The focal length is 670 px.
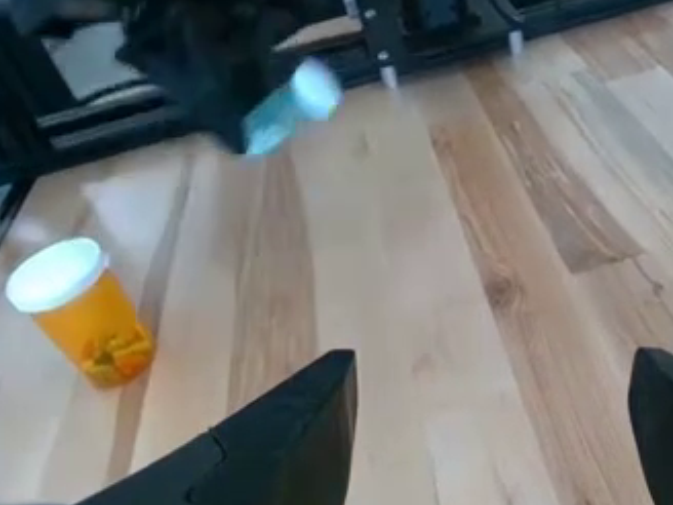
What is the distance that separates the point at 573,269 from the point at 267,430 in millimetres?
278

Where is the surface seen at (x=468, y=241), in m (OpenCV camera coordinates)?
(0.074, -0.006, 0.364)

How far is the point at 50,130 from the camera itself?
61.0 cm

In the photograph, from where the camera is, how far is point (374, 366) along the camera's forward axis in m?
0.31

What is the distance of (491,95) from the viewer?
1.598ft

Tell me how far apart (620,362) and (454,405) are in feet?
0.24

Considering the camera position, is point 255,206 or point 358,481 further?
point 255,206

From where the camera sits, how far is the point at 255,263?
0.41 metres

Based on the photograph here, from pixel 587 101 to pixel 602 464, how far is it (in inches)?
11.19

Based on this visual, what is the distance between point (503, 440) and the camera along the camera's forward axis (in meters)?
0.26

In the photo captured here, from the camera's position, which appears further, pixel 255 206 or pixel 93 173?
pixel 93 173

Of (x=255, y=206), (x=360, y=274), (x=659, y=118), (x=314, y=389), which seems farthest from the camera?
(x=255, y=206)

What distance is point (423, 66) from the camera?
54.2cm

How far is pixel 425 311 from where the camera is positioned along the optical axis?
0.33 meters

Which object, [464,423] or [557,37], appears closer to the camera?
[464,423]

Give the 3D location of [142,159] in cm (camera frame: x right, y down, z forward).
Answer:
(-15.4, -7.5, 56.9)

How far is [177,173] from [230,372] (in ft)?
0.77

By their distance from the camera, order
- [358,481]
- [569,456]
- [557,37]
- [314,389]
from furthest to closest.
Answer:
[557,37], [358,481], [569,456], [314,389]

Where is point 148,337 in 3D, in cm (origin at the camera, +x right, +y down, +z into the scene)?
(-9.8, 4.6, 37.3)

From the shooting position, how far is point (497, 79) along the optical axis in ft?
1.66

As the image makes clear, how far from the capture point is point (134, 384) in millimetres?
356

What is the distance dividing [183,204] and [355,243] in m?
0.15

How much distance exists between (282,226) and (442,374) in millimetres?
171
